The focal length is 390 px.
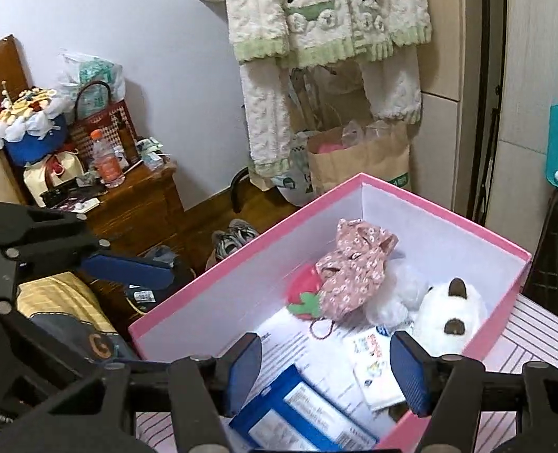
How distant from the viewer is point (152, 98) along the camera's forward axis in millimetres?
1292

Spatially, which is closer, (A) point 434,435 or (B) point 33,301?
(A) point 434,435

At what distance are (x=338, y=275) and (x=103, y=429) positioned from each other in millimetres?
294

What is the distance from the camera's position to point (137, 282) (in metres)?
0.22

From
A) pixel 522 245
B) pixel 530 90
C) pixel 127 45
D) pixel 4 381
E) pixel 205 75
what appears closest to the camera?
pixel 4 381

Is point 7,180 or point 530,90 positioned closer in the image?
point 530,90

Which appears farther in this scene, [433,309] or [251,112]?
[251,112]

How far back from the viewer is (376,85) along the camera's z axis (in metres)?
1.10

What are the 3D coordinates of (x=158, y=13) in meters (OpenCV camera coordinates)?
(-0.430, -0.729, 1.156)

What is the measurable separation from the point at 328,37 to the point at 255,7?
19.0 centimetres

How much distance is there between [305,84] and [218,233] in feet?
2.12

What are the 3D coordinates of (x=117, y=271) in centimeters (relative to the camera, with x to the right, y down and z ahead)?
(-9.4, 2.5, 21.2)

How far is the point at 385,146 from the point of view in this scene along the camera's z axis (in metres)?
1.10

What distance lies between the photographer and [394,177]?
114.3 cm

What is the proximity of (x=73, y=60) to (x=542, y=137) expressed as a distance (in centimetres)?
135.3

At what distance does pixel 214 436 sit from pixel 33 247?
0.16 m

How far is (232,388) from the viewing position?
0.11 m

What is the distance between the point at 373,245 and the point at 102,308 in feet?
3.23

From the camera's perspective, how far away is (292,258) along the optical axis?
387 mm

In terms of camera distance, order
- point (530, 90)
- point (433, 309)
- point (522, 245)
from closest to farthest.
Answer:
point (433, 309) → point (530, 90) → point (522, 245)

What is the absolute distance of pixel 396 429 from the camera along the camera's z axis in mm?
198

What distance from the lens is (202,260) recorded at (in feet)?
4.39

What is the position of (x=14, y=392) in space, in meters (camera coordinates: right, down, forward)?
(-0.098, 0.057, 0.109)
